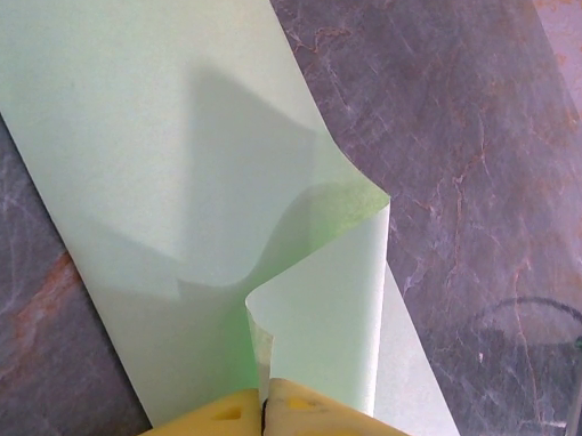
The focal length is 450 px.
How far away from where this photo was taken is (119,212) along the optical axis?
0.299 ft

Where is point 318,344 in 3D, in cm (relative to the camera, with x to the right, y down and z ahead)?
(0.7, 3.4, 12.0)

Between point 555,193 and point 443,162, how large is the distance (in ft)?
0.605

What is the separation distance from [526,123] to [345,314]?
0.285 meters

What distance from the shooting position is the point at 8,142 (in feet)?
0.264

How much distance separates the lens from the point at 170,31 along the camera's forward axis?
116mm

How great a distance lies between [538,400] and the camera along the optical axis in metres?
0.220

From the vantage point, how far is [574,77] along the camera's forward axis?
0.549m

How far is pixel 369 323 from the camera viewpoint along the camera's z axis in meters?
0.136

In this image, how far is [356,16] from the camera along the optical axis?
19.6 centimetres

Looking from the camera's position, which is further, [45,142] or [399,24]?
[399,24]

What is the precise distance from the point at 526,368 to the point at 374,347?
128 millimetres

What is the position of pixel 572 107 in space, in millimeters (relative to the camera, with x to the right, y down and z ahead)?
(298, -116, 497)

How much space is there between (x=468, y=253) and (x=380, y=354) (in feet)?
0.297

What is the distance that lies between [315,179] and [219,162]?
0.122ft

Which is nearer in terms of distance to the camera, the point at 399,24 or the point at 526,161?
the point at 399,24

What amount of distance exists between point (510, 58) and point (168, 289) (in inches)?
14.29

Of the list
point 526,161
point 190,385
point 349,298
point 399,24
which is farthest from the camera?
point 526,161

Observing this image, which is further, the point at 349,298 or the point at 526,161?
the point at 526,161

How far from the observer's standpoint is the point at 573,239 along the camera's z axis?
35.3 cm

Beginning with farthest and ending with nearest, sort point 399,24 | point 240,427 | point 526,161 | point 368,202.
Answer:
point 526,161 > point 399,24 > point 368,202 > point 240,427

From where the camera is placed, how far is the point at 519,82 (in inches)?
14.38

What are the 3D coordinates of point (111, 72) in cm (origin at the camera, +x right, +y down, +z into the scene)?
(-4.0, -3.3, 10.0)
